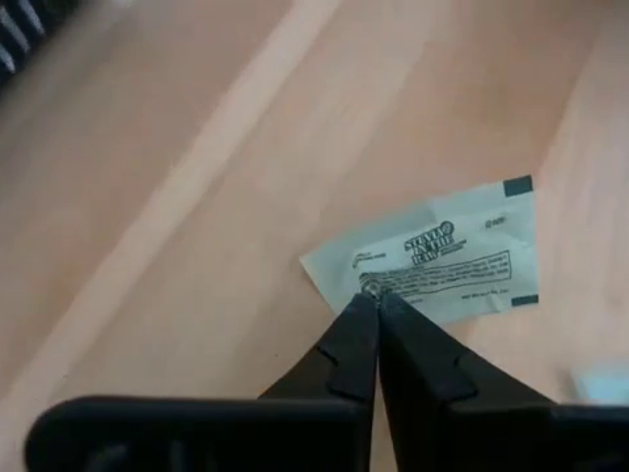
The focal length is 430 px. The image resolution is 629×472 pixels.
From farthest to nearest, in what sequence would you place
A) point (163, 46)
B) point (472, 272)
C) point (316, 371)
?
point (163, 46)
point (472, 272)
point (316, 371)

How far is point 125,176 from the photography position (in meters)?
0.122

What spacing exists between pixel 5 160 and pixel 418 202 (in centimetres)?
11.9

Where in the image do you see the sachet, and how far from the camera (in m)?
[438, 264], 0.113 m

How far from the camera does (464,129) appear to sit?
0.127 meters

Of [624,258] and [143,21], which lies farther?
[143,21]

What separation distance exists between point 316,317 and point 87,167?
0.258 feet

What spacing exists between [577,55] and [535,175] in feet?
0.155

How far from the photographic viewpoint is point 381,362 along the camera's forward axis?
0.298 ft

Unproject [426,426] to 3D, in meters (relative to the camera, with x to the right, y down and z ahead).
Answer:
(0.017, 0.030, 0.065)

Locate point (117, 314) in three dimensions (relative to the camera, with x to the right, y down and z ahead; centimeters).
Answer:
(-5.1, 2.0, 11.0)

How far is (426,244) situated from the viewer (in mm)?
115

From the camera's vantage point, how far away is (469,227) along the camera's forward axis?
11.6 centimetres

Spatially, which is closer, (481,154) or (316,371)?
(316,371)

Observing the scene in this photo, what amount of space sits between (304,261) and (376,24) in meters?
0.083

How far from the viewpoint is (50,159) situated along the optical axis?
4.85 inches

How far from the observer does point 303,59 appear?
134 mm

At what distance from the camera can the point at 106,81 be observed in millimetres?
131
